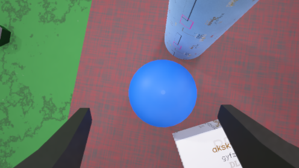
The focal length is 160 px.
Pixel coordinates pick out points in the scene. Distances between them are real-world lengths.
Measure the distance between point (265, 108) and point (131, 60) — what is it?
0.555 ft

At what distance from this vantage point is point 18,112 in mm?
208

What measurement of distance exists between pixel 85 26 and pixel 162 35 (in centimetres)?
10.6

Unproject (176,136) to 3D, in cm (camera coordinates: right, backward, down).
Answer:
(2.9, -17.8, 5.7)

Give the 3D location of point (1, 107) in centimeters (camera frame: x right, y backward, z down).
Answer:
(-20.4, -20.9, 3.2)

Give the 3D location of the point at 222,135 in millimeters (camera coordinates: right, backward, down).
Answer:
(70, -160, 50)

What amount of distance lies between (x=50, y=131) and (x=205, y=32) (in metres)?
0.215

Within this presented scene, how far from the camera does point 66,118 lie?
0.204 metres

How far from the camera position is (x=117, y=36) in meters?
0.208

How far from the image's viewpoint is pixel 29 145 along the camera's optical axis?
0.204 meters

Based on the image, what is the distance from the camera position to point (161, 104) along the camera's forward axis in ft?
0.436

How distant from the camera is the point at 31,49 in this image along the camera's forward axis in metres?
0.213

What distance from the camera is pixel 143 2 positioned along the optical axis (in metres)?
0.210

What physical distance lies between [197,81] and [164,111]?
83 mm

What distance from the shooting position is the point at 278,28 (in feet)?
0.657

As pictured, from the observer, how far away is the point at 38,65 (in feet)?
0.693
